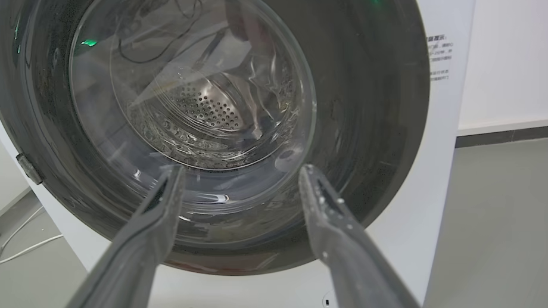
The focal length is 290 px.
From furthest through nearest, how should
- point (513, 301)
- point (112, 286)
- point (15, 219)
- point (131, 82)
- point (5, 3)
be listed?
point (15, 219) → point (513, 301) → point (131, 82) → point (5, 3) → point (112, 286)

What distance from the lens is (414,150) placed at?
0.30 meters

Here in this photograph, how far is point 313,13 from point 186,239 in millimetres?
335

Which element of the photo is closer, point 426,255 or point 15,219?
point 426,255

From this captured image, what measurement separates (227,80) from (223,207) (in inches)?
6.89

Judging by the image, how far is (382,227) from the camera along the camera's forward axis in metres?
0.42

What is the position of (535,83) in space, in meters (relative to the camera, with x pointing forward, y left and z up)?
(0.775, -0.638, 0.173)

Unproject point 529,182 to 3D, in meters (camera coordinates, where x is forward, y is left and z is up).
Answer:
(0.801, -0.644, -0.071)

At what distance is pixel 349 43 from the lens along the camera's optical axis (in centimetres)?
26.9

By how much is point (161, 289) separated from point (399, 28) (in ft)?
1.86

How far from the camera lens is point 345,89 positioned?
0.29 m

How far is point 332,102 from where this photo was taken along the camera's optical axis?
1.007 ft

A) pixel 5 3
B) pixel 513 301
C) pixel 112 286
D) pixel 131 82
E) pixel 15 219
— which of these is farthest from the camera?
pixel 15 219

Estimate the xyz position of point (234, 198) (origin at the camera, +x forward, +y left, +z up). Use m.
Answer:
(0.407, 0.055, -0.063)

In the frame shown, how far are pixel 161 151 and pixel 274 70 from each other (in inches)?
8.16

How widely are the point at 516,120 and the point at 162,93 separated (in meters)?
0.90

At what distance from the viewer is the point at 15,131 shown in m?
0.34

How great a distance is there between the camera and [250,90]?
365 mm

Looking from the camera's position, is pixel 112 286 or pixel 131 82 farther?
pixel 131 82

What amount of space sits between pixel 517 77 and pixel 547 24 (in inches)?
4.96

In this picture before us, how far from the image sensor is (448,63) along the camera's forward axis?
29.5 cm

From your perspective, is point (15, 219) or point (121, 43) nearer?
point (121, 43)

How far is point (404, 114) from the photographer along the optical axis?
287 mm
